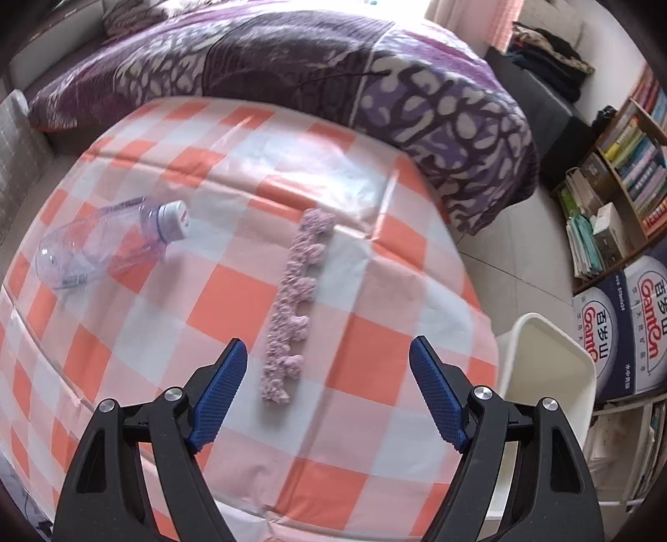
(1) Camera-to-point (318,380) range (inches)?
Solution: 6.6 inches
(2) Of the two, point (390,164) and point (191,206), which is closest to the camera?
Solution: Point (191,206)
(3) Point (220,251) closer than 20 inches to the lens? (yes/no)
Solution: Yes
(4) Tell me: point (268,151) or point (398,145), which is nearer the camera?
Solution: Point (268,151)
